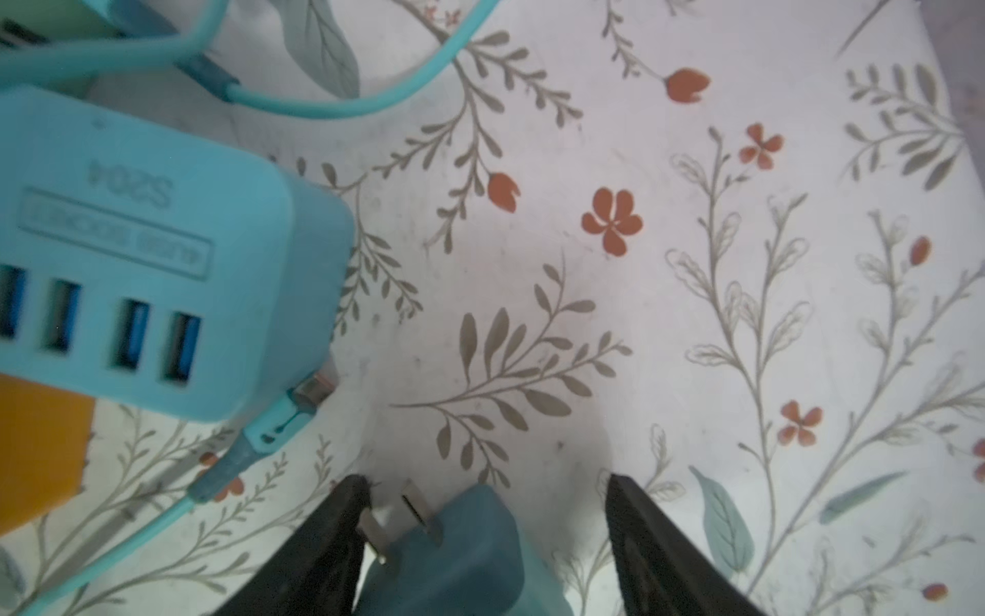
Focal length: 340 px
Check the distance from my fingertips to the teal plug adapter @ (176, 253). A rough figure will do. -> Approximately 9 centimeters.
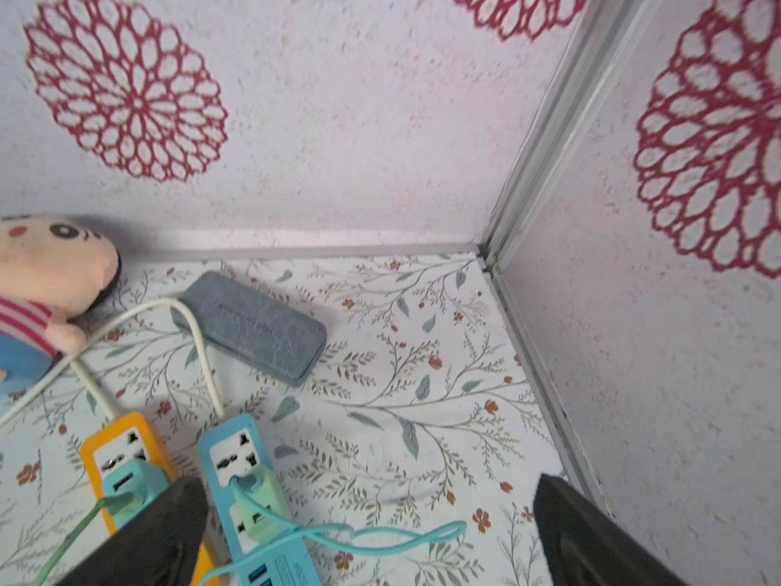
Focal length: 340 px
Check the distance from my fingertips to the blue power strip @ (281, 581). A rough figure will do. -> Approximately 23 centimeters.
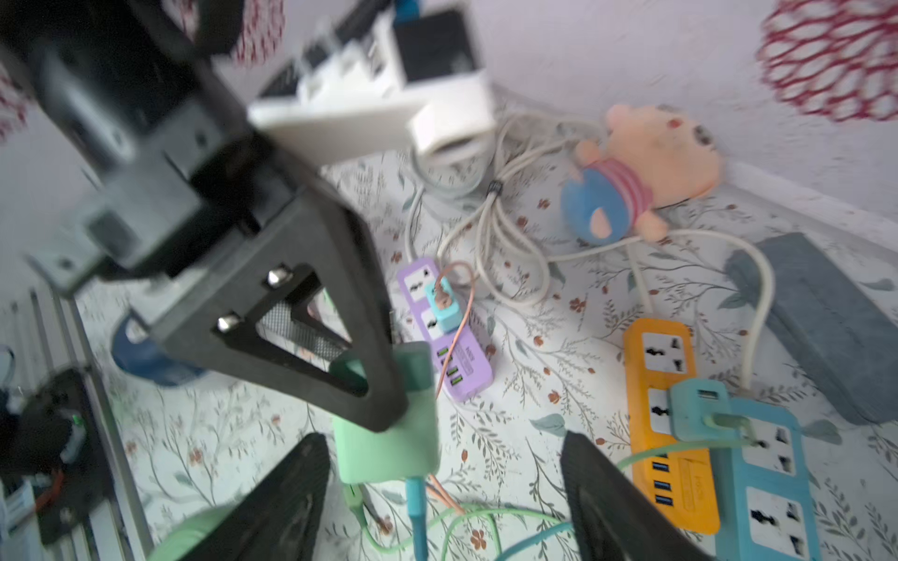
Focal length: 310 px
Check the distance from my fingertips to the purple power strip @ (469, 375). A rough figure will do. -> Approximately 23 centimeters.
